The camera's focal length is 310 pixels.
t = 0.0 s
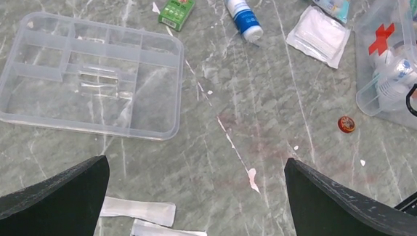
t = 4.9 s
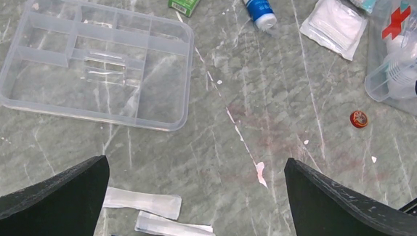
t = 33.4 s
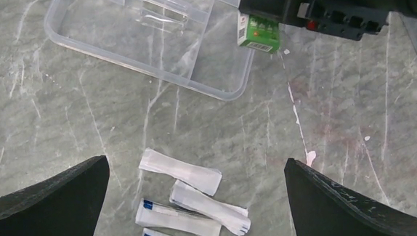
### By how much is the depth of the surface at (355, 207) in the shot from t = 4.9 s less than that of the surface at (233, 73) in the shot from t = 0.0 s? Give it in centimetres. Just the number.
38.2

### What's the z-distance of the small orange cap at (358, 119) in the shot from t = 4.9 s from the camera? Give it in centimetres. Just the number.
45.6

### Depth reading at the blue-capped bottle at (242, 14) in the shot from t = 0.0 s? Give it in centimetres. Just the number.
48.8

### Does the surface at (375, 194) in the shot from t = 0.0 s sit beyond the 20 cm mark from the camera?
Yes.

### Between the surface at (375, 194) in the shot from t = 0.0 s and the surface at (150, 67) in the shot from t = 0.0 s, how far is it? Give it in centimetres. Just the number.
35.9

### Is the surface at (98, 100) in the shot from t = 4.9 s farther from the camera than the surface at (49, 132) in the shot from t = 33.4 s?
Yes.

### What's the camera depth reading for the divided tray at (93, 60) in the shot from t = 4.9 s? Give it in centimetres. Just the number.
39.5

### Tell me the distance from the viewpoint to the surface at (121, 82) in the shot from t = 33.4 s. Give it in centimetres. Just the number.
32.6

